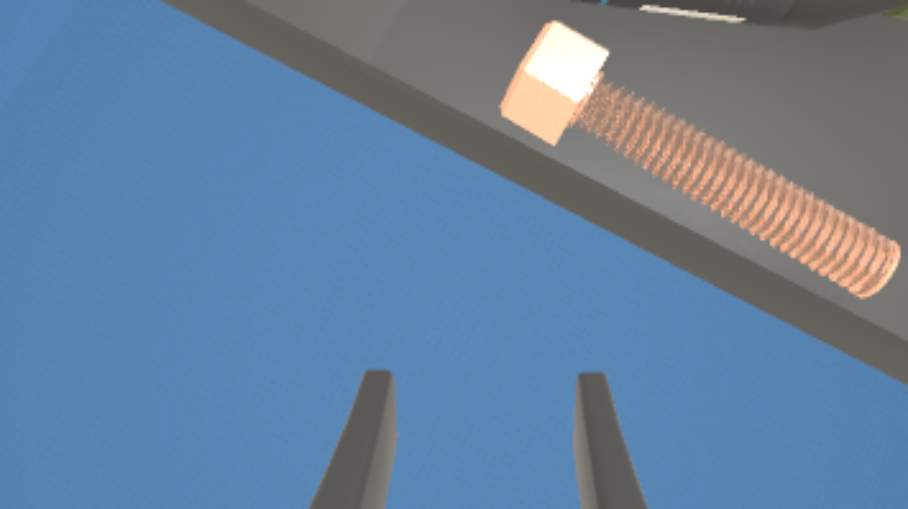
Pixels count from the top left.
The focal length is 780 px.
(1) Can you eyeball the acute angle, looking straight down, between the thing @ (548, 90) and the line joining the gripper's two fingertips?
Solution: Roughly 30°
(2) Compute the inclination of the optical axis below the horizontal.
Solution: Roughly 80°
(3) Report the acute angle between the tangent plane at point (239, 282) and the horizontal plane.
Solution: Roughly 0°
